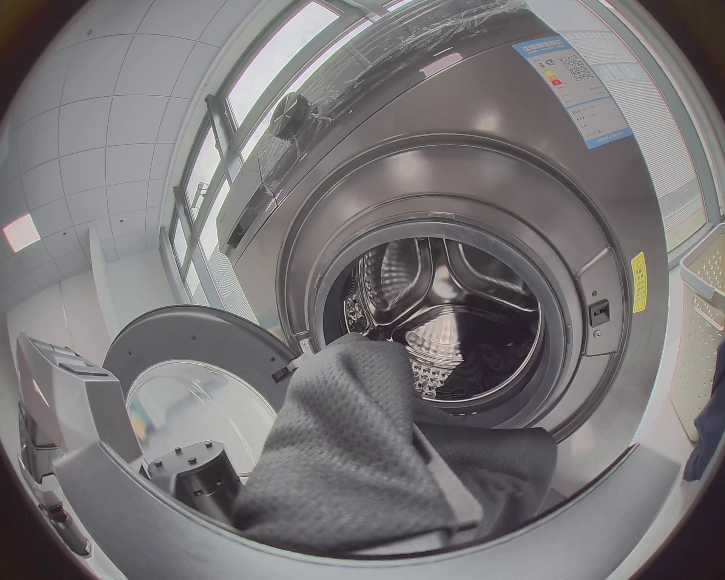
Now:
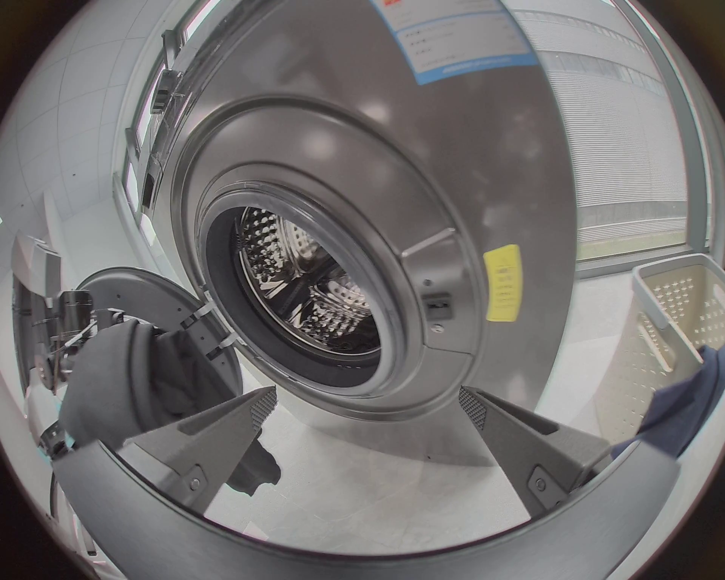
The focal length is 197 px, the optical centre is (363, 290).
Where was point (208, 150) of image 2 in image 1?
[364, 180]
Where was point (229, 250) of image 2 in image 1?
[340, 295]
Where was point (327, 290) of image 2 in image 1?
[405, 342]
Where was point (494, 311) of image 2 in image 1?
[636, 303]
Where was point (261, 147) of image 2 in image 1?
[449, 182]
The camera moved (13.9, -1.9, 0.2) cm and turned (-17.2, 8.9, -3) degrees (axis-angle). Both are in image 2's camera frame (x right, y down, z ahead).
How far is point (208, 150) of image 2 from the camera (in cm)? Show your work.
Same point in image 1: (364, 180)
Lens distortion: too large to triangulate
Estimated depth ~ 13.8 cm
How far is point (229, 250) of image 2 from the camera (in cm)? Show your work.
Same point in image 1: (340, 295)
Lens distortion: too large to triangulate
Estimated depth ~ 27.8 cm
